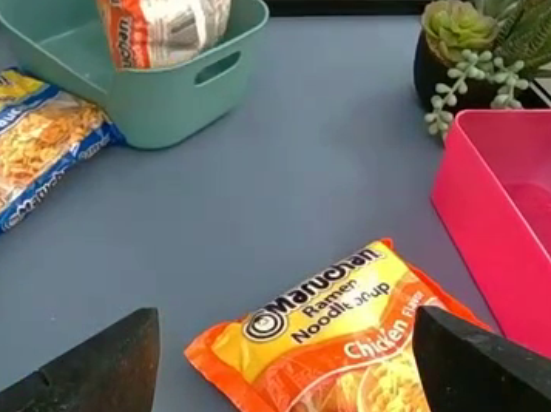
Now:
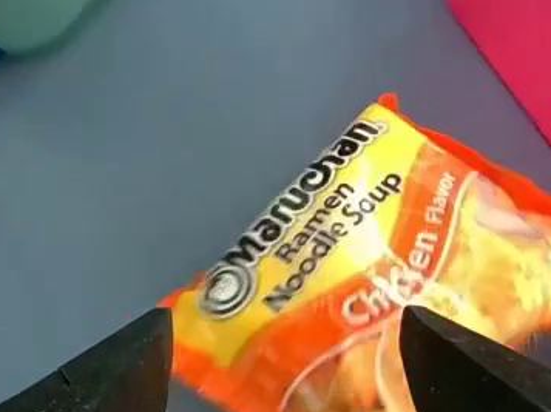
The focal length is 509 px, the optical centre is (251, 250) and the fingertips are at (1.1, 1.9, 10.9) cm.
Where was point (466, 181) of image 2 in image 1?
[430, 299]
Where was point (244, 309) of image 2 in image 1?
[277, 338]
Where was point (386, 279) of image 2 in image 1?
[374, 340]
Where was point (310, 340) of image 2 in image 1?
[319, 364]
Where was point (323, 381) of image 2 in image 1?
[321, 394]
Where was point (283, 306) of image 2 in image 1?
[304, 341]
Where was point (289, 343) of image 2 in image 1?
[303, 364]
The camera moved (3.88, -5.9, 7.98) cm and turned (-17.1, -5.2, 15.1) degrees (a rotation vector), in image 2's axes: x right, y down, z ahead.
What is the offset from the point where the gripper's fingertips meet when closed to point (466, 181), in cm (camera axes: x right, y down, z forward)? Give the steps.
In image 1: (430, 299)
Lens distortion: small
Without the rotation = (430, 299) rotated by (17.1, 5.2, -15.1) degrees = (476, 87)
Shift in y = 87 - 181 = -94 px
Pixels from centre = 87 - 250 = -163 px
Depth = (focal length * move down - pixels from centre * move ahead) / shift = (509 * (-5.9) - (-163) * 7.98) / (-94) = (-3003.1 - (-1300.74)) / (-94) = -1702.36 / (-94) = 18.1 cm
Right of the camera = (x - centre x) * depth / focal length = (466 - 251) * 18.1 / 509 = 7.6 cm
Down from the camera = (y - centre y) * depth / focal length = (181 - 250) * 18.1 / 509 = -2.5 cm
Offset = (right, down, depth) - fingertips = (7.6, -2.5, 18.1) - (1.1, 1.9, 10.9) = (6.5, -4.4, 7.2) cm
Between the fingers? no
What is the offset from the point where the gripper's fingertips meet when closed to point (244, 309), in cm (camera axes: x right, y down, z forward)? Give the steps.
In image 1: (277, 338)
Lens distortion: small
Without the rotation = (277, 338) rotated by (17.1, 5.2, -15.1) degrees = (325, 171)
Shift in y = 171 - 309 = -138 px
Pixels from centre = 171 - 250 = -79 px
Depth = (focal length * move down - pixels from centre * move ahead) / shift = (509 * (-5.9) - (-79) * 7.98) / (-138) = (-3003.1 - (-630.42)) / (-138) = -2372.68 / (-138) = 17.2 cm
Right of the camera = (x - centre x) * depth / focal length = (244 - 251) * 17.2 / 509 = -0.2 cm
Down from the camera = (y - centre y) * depth / focal length = (309 - 250) * 17.2 / 509 = 2.0 cm
Offset = (right, down, depth) - fingertips = (-0.2, 2.0, 17.2) - (1.1, 1.9, 10.9) = (-1.3, 0.1, 6.3) cm
Between the fingers? no
